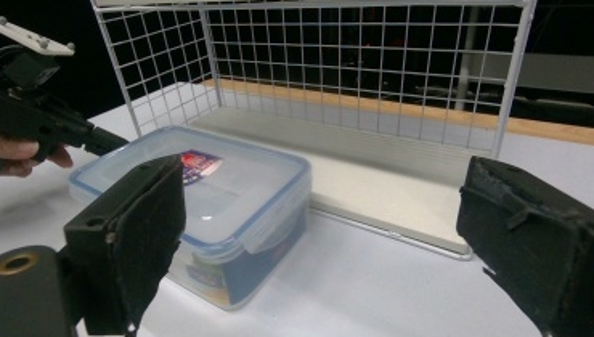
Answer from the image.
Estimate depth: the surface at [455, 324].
~233 millimeters.
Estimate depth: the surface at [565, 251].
~66 millimeters.
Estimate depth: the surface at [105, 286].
~63 millimeters.
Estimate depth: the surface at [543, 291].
~72 millimeters.
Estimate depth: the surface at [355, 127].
~485 millimeters.
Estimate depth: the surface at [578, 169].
~375 millimeters.
